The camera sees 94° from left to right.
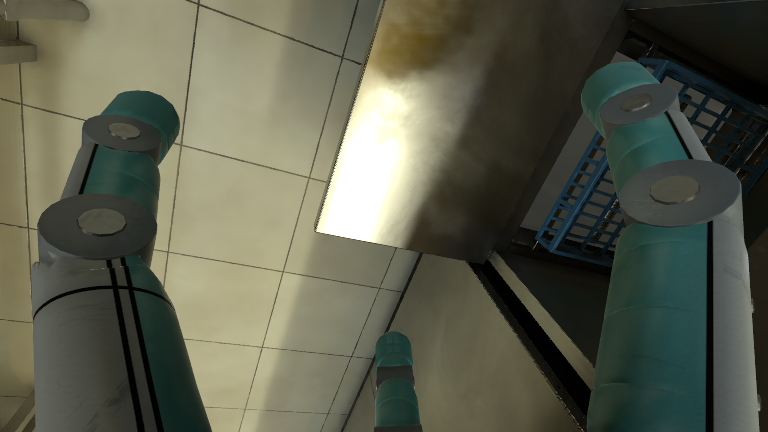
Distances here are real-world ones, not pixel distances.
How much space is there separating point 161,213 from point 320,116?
1.691 feet

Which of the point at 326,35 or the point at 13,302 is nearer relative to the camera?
the point at 326,35

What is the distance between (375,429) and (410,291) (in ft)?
3.10

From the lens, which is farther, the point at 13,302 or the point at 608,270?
the point at 13,302

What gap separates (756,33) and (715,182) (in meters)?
0.70

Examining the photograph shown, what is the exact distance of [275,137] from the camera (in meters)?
0.95

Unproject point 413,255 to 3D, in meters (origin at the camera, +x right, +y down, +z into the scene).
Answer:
(0.099, 0.133, 1.201)

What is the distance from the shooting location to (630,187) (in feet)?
0.23

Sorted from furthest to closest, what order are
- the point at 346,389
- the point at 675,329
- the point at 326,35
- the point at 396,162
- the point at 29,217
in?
the point at 346,389
the point at 29,217
the point at 326,35
the point at 396,162
the point at 675,329

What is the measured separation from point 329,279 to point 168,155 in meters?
0.59

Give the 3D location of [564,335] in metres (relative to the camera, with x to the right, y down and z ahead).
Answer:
(0.289, 0.191, 0.572)

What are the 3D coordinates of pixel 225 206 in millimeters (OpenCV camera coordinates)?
(-447, -27, 1007)

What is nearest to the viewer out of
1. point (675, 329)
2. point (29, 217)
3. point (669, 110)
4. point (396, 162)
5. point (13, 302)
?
point (675, 329)

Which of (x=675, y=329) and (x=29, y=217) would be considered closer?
(x=675, y=329)

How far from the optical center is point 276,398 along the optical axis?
1391 mm

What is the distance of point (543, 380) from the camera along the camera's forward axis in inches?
21.31

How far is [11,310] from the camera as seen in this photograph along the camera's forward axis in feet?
3.38

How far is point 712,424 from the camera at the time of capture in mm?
42

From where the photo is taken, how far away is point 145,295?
6.0cm

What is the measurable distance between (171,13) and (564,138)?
0.88 meters

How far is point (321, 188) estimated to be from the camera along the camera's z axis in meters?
1.03

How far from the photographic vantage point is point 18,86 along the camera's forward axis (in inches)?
31.38

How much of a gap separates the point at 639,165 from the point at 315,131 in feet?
3.09
